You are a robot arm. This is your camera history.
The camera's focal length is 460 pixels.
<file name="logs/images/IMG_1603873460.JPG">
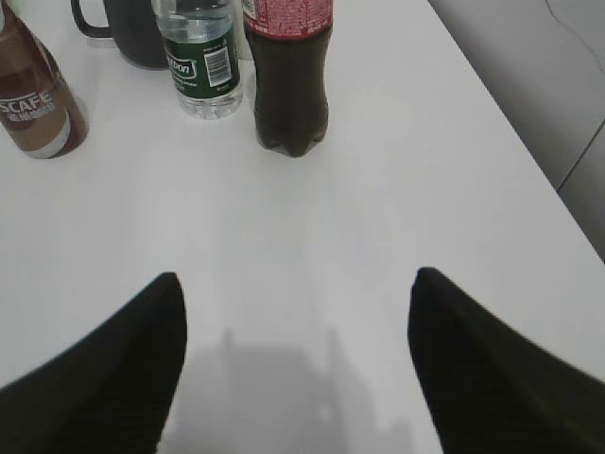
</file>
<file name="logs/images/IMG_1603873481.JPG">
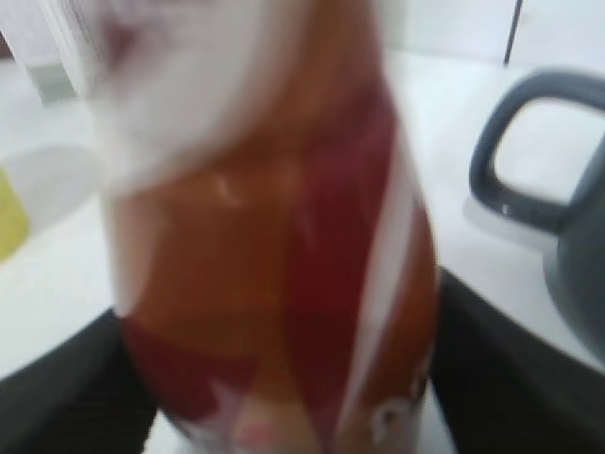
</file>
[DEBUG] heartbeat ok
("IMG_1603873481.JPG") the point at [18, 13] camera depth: 28 cm
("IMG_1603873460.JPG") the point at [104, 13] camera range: 52 cm
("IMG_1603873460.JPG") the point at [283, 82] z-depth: 35 cm
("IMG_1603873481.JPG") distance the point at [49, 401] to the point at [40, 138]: 25 cm
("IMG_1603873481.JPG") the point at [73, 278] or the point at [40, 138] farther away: the point at [40, 138]
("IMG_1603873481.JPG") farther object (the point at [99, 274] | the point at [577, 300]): the point at [99, 274]
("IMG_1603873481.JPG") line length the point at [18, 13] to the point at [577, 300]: 32 cm
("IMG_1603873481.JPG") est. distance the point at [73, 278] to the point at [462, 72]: 23 cm
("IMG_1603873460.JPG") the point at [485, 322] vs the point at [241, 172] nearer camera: the point at [485, 322]
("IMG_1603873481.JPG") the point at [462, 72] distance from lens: 27 cm
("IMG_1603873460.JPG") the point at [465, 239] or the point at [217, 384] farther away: the point at [465, 239]
